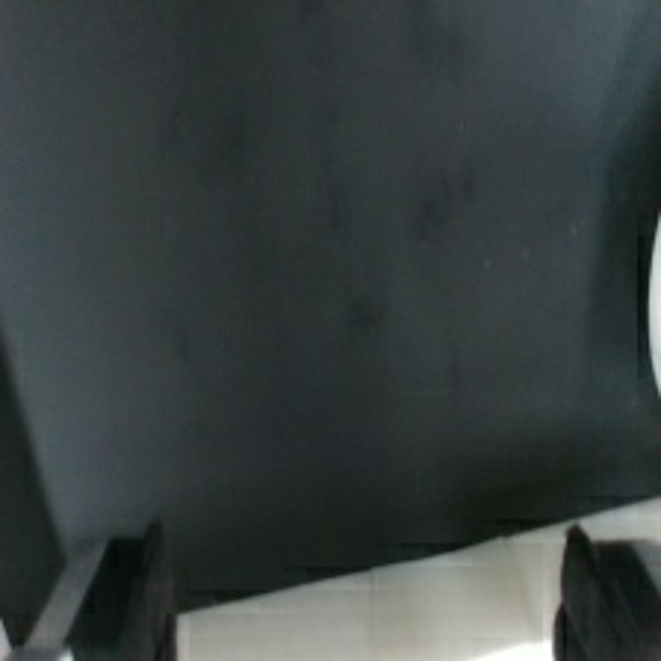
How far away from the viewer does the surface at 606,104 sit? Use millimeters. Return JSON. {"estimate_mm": 144}
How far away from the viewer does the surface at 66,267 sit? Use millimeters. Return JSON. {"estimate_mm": 156}
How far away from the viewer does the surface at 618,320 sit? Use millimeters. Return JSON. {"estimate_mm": 161}
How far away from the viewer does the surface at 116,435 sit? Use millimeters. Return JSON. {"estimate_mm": 172}
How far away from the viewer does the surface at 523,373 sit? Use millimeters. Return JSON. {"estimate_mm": 166}
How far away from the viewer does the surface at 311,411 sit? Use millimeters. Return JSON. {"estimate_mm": 170}
